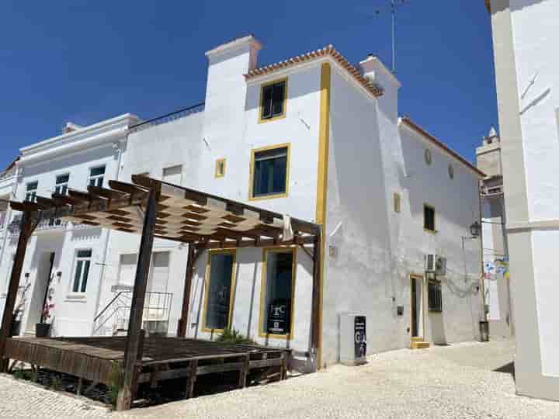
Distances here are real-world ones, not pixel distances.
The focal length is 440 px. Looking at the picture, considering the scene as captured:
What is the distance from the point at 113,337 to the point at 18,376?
6.91 feet

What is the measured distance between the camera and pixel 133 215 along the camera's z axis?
8977mm

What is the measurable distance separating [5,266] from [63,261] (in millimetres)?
4742

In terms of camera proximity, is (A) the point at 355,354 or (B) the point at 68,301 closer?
(A) the point at 355,354

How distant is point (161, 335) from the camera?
1245 cm

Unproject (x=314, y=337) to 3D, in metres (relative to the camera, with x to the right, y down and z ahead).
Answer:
(0.78, 2.83, 9.73)

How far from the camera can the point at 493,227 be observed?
20.7m

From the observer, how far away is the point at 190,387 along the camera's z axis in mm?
7195

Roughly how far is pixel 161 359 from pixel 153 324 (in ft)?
20.0

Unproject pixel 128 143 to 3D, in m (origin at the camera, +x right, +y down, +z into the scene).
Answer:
(-5.62, -2.47, 16.33)

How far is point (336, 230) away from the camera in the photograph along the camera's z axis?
11.0m

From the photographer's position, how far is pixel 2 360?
8.82 m

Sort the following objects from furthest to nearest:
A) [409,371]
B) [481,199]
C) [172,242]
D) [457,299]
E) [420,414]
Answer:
1. [481,199]
2. [457,299]
3. [172,242]
4. [409,371]
5. [420,414]

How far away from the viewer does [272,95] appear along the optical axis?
1245 cm

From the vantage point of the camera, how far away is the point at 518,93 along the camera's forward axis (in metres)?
8.30

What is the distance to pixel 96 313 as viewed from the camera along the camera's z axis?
14.6 m

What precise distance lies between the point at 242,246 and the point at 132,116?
8.23 m

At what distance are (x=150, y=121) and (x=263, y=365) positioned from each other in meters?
10.6

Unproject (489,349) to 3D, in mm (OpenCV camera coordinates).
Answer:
(6768, 4516, 14148)

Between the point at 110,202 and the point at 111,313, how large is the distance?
779 cm

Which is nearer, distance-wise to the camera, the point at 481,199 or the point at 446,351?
the point at 446,351

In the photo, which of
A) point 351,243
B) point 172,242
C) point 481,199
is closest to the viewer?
point 351,243

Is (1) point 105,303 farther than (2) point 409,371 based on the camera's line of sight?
Yes
